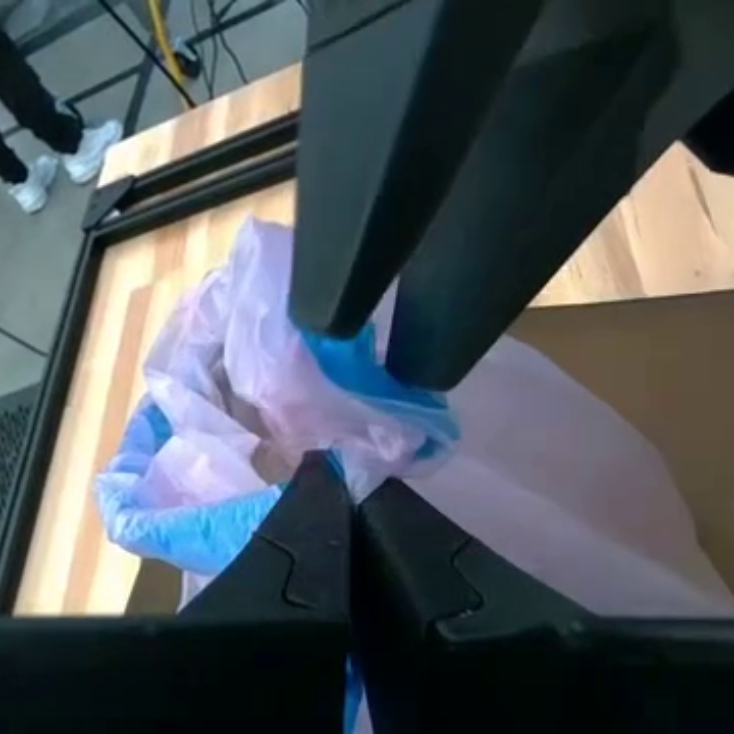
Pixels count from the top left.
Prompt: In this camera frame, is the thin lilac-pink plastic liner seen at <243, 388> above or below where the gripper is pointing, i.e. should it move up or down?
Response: up

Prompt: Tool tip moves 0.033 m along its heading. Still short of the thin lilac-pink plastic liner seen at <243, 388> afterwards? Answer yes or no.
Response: no

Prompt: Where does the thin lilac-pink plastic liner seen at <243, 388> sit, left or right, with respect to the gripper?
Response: left

